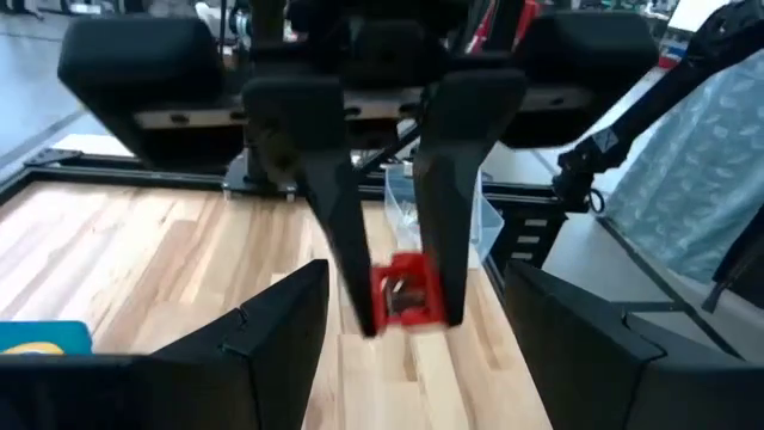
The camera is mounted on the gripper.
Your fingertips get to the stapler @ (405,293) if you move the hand 0.004 metres left, 0.005 metres down and 0.005 metres forward.
